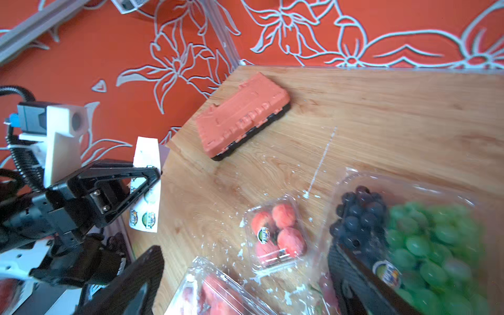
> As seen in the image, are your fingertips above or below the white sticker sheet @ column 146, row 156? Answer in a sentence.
In the image, the fingertips are below the white sticker sheet @ column 146, row 156.
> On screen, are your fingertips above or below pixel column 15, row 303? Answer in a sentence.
In the image, the fingertips are above pixel column 15, row 303.
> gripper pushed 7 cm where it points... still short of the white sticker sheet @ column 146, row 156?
Yes.
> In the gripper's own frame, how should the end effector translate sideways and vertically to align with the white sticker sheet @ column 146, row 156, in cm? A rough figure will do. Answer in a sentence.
The gripper should go 14 cm to the left and 2 cm down.
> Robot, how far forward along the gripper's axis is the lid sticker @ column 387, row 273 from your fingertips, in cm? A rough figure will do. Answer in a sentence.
The approach depth from the fingertips to the lid sticker @ column 387, row 273 is about 4 cm.
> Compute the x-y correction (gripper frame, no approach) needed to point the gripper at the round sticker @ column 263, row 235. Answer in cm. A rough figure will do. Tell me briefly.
It's 3 cm to the right and 16 cm down.
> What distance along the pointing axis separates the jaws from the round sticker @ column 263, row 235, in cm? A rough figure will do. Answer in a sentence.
Along the gripper's pointing direction, the round sticker @ column 263, row 235 lies ahead of the fingertips by 14 cm.
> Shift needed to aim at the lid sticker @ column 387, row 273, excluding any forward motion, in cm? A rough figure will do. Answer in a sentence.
Aligning the claw with the lid sticker @ column 387, row 273 in the gripper's own frame takes 14 cm to the right and 9 cm down.
